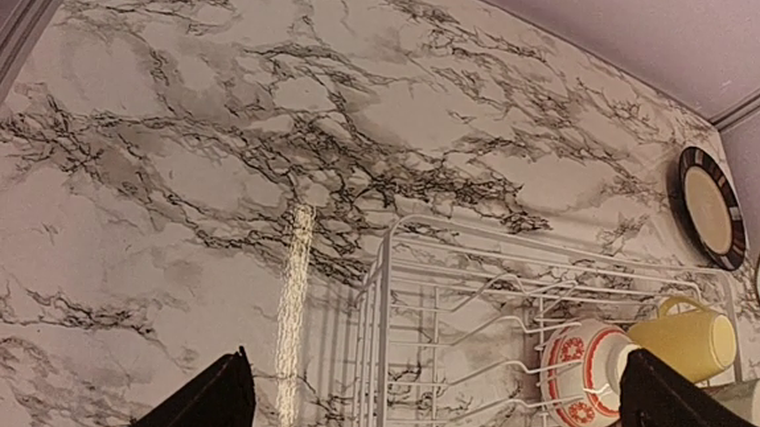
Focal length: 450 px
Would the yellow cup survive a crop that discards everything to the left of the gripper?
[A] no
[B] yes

[B] yes

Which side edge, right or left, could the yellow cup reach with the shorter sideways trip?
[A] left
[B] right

[B] right

